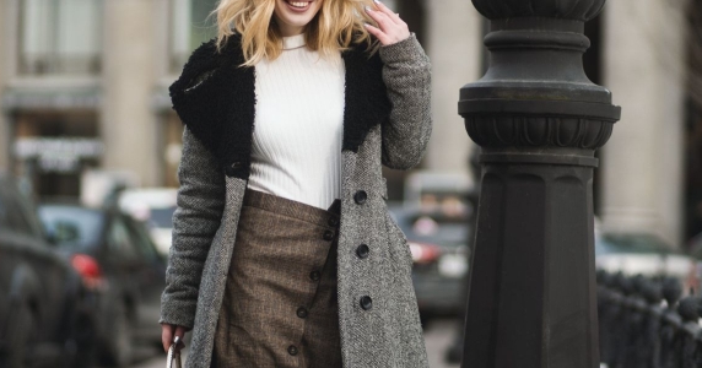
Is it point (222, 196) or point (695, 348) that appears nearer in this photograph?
point (222, 196)

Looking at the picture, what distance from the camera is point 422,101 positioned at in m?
3.39

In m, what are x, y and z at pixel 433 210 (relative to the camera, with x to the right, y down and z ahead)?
(1.10, 0.35, 17.64)

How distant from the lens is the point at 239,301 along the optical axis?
3335mm

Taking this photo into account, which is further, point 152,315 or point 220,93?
point 152,315

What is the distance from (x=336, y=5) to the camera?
3442 mm

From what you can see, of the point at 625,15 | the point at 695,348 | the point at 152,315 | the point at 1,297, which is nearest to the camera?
the point at 695,348

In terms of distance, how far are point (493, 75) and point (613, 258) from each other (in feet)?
43.6

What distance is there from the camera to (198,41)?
34.3m

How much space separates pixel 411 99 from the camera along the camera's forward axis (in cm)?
338

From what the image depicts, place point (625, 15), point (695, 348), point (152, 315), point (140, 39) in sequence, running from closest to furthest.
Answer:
point (695, 348), point (152, 315), point (625, 15), point (140, 39)

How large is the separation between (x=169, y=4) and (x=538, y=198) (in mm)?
32366

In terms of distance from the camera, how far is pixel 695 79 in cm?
2164

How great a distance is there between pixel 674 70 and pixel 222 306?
2461cm

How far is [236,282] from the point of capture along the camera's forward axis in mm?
3351

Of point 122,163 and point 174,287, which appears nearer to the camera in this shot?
point 174,287

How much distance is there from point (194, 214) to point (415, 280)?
13077 millimetres

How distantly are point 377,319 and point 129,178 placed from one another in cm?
3055

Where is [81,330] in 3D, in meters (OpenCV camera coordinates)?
(-2.14, 1.17, 10.54)

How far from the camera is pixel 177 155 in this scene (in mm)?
35569

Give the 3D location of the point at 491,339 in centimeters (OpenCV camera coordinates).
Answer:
(35, 38, 327)

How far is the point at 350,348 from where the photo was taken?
3.26 meters

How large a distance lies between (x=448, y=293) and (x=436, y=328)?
0.69 meters
